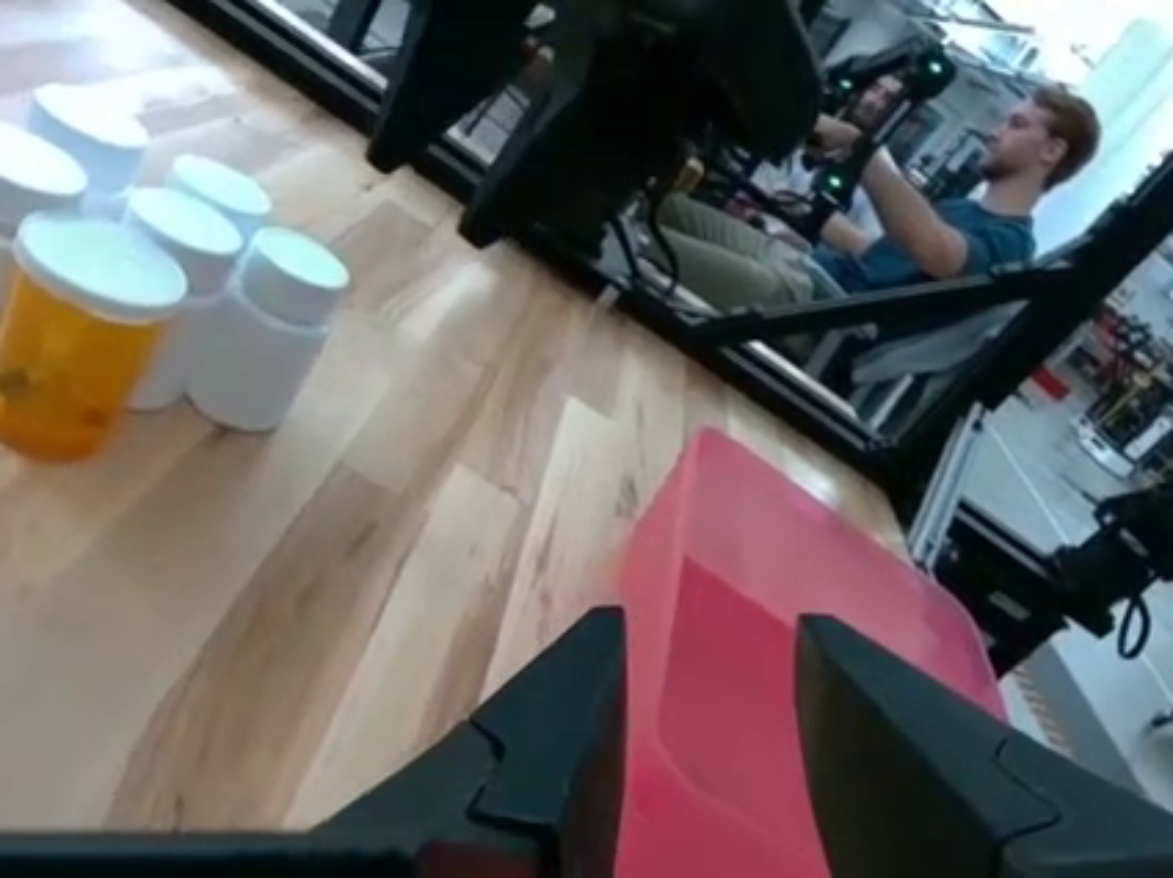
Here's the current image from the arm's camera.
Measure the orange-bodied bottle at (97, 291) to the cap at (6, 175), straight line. Roughly 48 millimeters
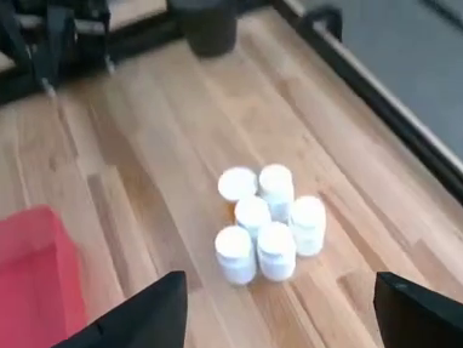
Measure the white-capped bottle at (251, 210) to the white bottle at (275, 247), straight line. Roughly 51 millimeters
